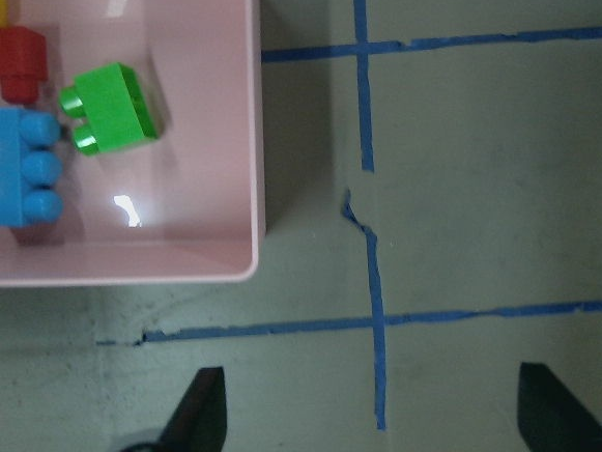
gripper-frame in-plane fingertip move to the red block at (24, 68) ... left by 259 mm and up by 144 mm
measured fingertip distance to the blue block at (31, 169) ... 348 mm
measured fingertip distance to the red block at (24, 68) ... 378 mm
